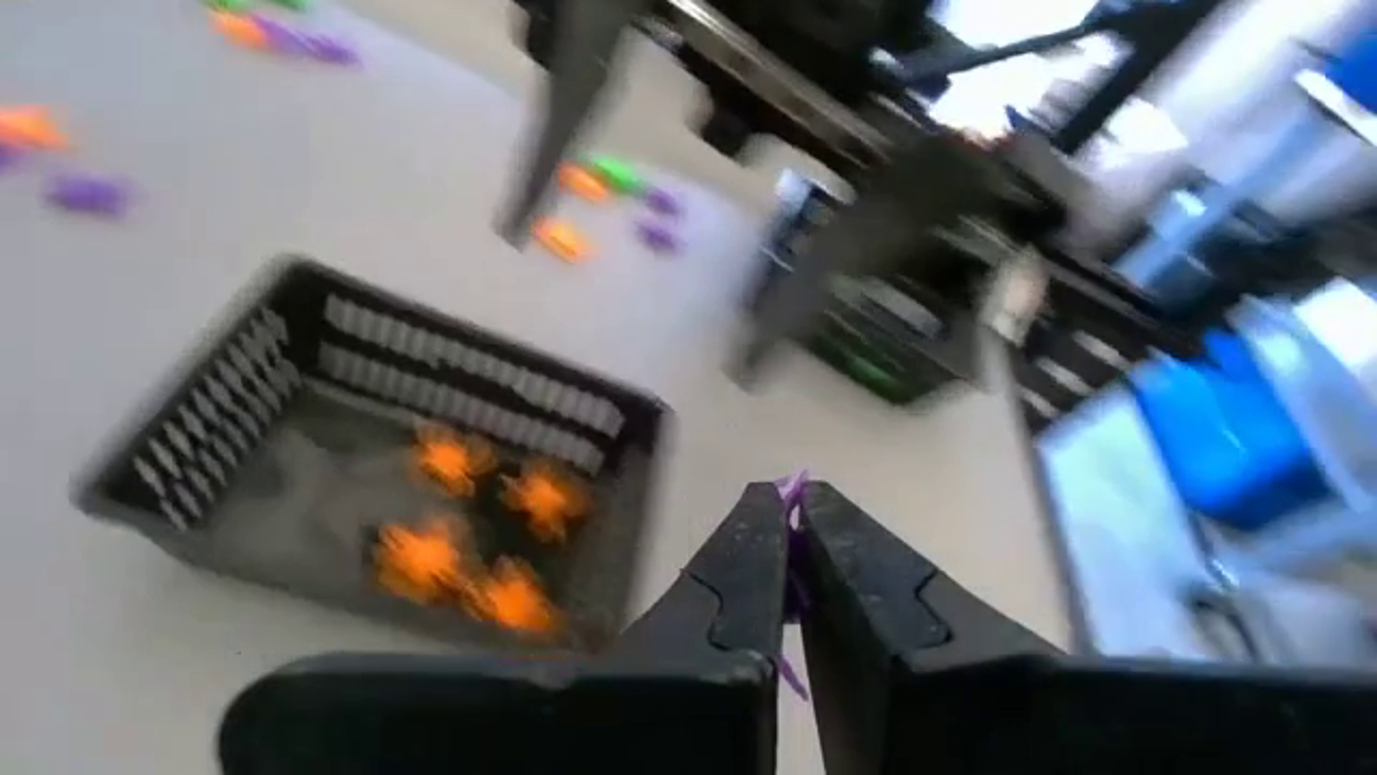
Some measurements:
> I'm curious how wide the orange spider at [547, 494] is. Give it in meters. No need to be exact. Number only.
0.03
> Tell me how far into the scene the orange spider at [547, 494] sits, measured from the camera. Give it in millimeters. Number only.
294
